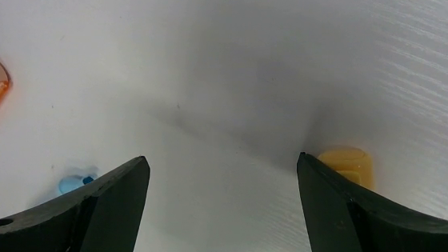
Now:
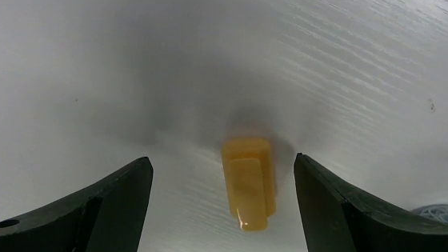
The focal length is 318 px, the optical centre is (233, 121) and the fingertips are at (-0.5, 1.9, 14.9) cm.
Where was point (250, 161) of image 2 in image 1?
[349, 174]
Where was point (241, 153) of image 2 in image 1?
[337, 165]
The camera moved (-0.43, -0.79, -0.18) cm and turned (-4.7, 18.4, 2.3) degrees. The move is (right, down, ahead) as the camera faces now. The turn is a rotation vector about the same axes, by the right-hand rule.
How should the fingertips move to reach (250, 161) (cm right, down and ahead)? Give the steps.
Match in image 1: (349, 174)
Lens distortion: small
Without the rotation = (349, 174) rotated by (4.7, -18.4, -2.3) degrees = (243, 143)
Disparity in y = 143 − 161 = -18 px
Pixels from centre = 143 − 121 = 22 px
Depth = (focal length × move down − pixels from centre × move ahead) ÷ disparity = (318 × (-0.79) − 22 × (-0.18)) ÷ (-18) = (-251.22 − (-3.96)) ÷ (-18) = -247.26 ÷ (-18) = 13.7 cm
Right of the camera = (x − centre x) × depth ÷ focal length = (250 − 233) × 13.7 ÷ 318 = 0.7 cm
Down from the camera = (y − centre y) × depth ÷ focal length = (161 − 121) × 13.7 ÷ 318 = 1.7 cm
From the fingertips = (right, down, depth) − fingertips = (0.7, 1.7, 13.7) − (-0.5, 1.9, 14.9) = (1.2, -0.2, -1.2) cm
Between the fingers? maybe
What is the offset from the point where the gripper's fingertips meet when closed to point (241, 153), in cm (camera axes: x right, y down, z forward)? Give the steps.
Match in image 1: (337, 165)
Lens distortion: small
Without the rotation = (337, 165) rotated by (4.7, -18.4, -2.3) degrees = (232, 135)
Disparity in y = 135 − 153 = -18 px
Pixels from centre = 135 − 121 = 14 px
Depth = (focal length × move down − pixels from centre × move ahead) ÷ disparity = (318 × (-0.79) − 14 × (-0.18)) ÷ (-18) = (-251.22 − (-2.52)) ÷ (-18) = -248.7 ÷ (-18) = 13.8 cm
Right of the camera = (x − centre x) × depth ÷ focal length = (241 − 233) × 13.8 ÷ 318 = 0.3 cm
Down from the camera = (y − centre y) × depth ÷ focal length = (153 − 121) × 13.8 ÷ 318 = 1.4 cm
From the fingertips = (right, down, depth) − fingertips = (0.3, 1.4, 13.8) − (-0.5, 1.9, 14.9) = (0.8, -0.5, -1.1) cm
Between the fingers? maybe
